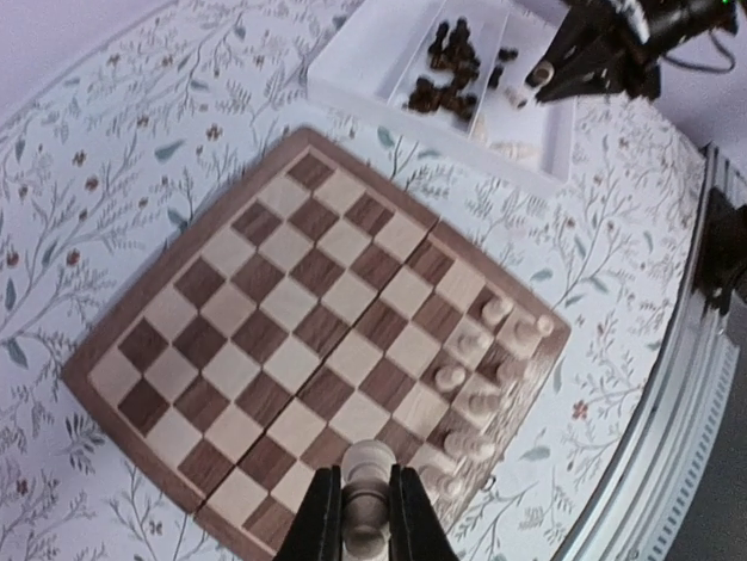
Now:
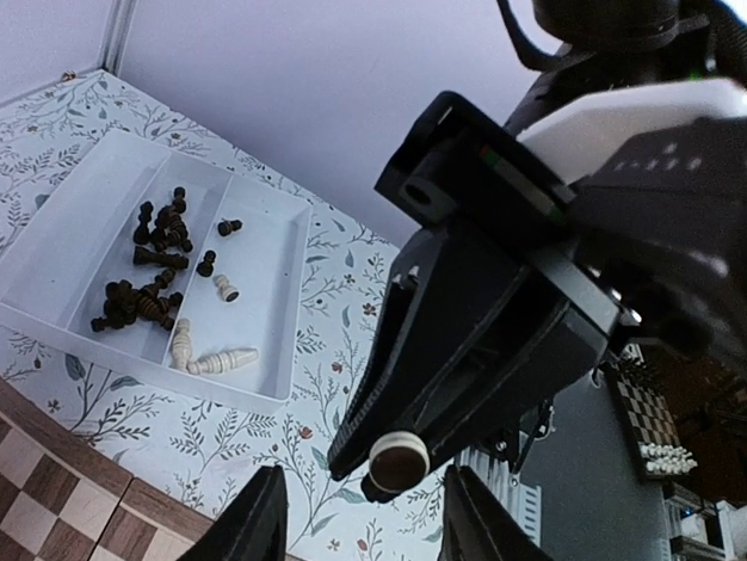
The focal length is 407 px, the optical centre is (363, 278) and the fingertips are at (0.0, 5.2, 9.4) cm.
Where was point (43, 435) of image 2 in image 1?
[364, 177]
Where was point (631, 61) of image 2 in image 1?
out of view
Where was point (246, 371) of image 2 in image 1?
[529, 161]
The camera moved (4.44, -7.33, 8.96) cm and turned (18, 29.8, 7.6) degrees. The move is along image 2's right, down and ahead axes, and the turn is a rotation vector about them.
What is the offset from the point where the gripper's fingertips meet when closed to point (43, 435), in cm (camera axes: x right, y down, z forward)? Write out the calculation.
In image 1: (364, 177)
Lens distortion: too large to triangulate
Depth by eye ≈ 19.5 cm
Right of the camera ≈ -20.9 cm
Down from the camera ≈ 10.2 cm
From the fingertips = (right, down, depth) - fingertips = (-20.9, 10.2, 19.5) - (0.0, 5.2, 9.4) = (-20.9, 5.0, 10.1) cm
Between the fingers? no
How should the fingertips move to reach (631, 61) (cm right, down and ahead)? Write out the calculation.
In image 1: out of view, so can't triangulate
Depth by eye ≈ 10.6 cm
Right of the camera ≈ 9.3 cm
Down from the camera ≈ -7.5 cm
From the fingertips = (right, down, depth) - fingertips = (9.3, -7.5, 10.6) - (0.0, 5.2, 9.4) = (9.3, -12.7, 1.2) cm
Between the fingers? no
